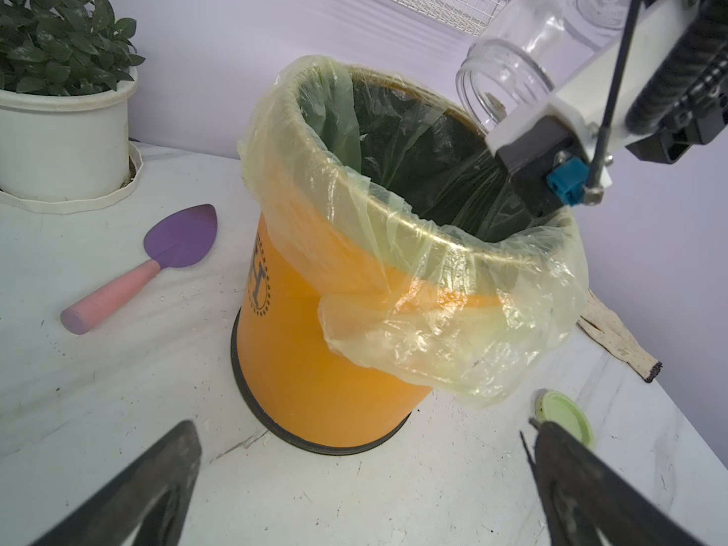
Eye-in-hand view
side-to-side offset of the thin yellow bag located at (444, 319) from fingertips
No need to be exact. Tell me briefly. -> Close to 33 mm to the right.
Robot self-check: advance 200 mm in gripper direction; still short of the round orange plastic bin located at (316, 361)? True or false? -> False
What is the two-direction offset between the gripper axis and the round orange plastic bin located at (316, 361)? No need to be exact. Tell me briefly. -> Shift 42 mm to the left and 90 mm down.
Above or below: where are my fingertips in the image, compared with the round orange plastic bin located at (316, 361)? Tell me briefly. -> In the image, the fingertips are below the round orange plastic bin located at (316, 361).
